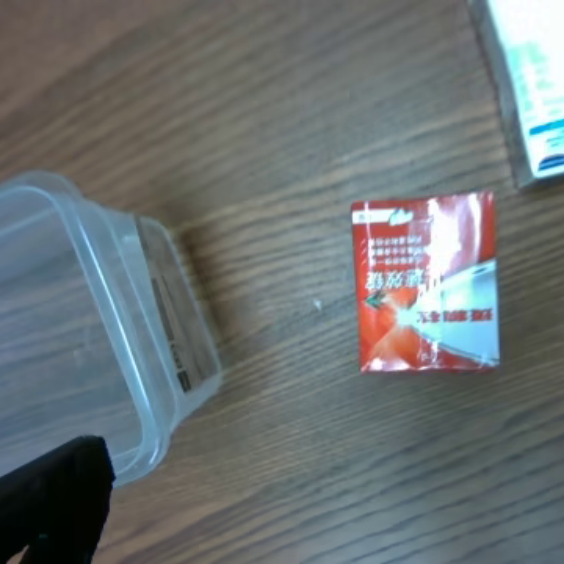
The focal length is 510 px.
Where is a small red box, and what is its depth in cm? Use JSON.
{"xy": [423, 240], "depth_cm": 25.1}
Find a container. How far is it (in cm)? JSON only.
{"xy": [30, 342], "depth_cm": 31.8}
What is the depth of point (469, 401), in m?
0.283
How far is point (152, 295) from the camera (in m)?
0.237
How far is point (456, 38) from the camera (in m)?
0.274
